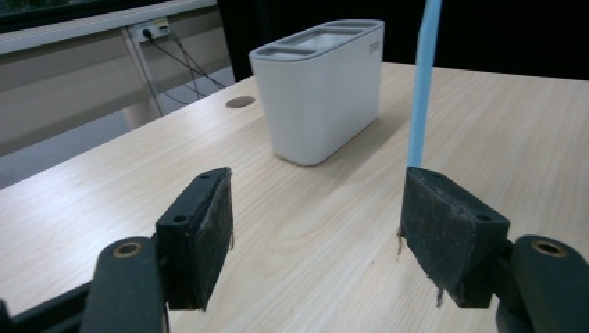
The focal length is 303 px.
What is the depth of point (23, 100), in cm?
114.2
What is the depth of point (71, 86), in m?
1.247
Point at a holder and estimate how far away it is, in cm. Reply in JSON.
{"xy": [320, 89], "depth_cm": 27.0}
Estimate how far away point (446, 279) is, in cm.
7.8
